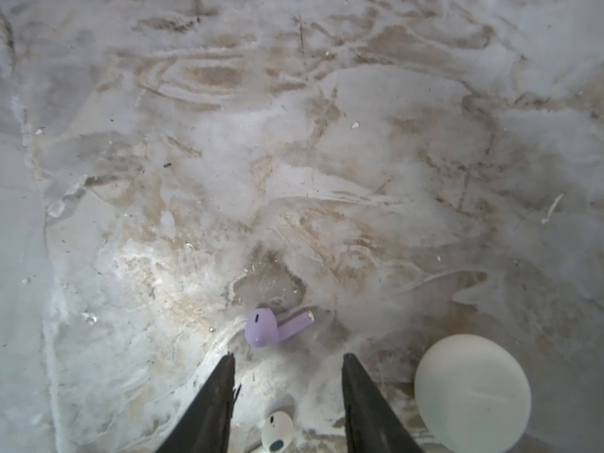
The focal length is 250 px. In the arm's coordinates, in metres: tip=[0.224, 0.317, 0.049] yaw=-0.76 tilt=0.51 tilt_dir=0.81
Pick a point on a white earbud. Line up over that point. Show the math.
White earbud: at (276, 429)
Going straight down, the gripper lands at: (286, 335)
Gap right in the picture ~ -0.004 m
Gap up in the picture ~ -0.036 m
Picture right, in the arm's axes = (cos(yaw), sin(yaw)) = (cos(-0.76), sin(-0.76)) = (0.725, -0.689)
Picture up, in the arm's axes = (-sin(yaw), cos(yaw)) = (0.689, 0.725)
Move = gap right * picture right + gap up * picture up = -0.004 * (0.725, -0.689) + (-0.036) * (0.689, 0.725) = (-0.028, -0.023) m
New position = tip + move = (0.224, 0.317) + (-0.028, -0.023) = (0.196, 0.294) m
Length of the move = sqrt((-0.028)**2 + (-0.023)**2) = 0.036 m
Lined up to begin with (within 0.02 m)? 0.036 >= 0.02, so no
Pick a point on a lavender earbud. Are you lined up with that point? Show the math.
Lavender earbud: at (270, 329)
Going straight down, the gripper lands at: (286, 335)
Gap right in the picture ~ -0.008 m
Gap up in the picture ~ 0.005 m
Picture right, in the arm's axes = (cos(yaw), sin(yaw)) = (cos(-0.76), sin(-0.76)) = (0.725, -0.689)
Picture up, in the arm's axes = (-sin(yaw), cos(yaw)) = (0.689, 0.725)
Move = gap right * picture right + gap up * picture up = -0.008 * (0.725, -0.689) + 0.005 * (0.689, 0.725) = (-0.002, 0.009) m
New position = tip + move = (0.224, 0.317) + (-0.002, 0.009) = (0.222, 0.326) m
Length of the move = sqrt((-0.002)**2 + 0.009**2) = 0.009 m
Lined up (within 0.02 m)? 0.009 < 0.02, so yes
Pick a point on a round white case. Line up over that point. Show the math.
Round white case: at (472, 391)
Going straight down, the gripper lands at: (286, 335)
Gap right in the picture ~ 0.081 m
Gap up in the picture ~ -0.017 m
Picture right, in the arm's axes = (cos(yaw), sin(yaw)) = (cos(-0.76), sin(-0.76)) = (0.725, -0.689)
Picture up, in the arm's axes = (-sin(yaw), cos(yaw)) = (0.689, 0.725)
Move = gap right * picture right + gap up * picture up = 0.081 * (0.725, -0.689) + (-0.017) * (0.689, 0.725) = (0.047, -0.068) m
New position = tip + move = (0.224, 0.317) + (0.047, -0.068) = (0.271, 0.249) m
Length of the move = sqrt(0.047**2 + (-0.068)**2) = 0.083 m
Lined up to begin with (within 0.02 m)? 0.083 >= 0.02, so no
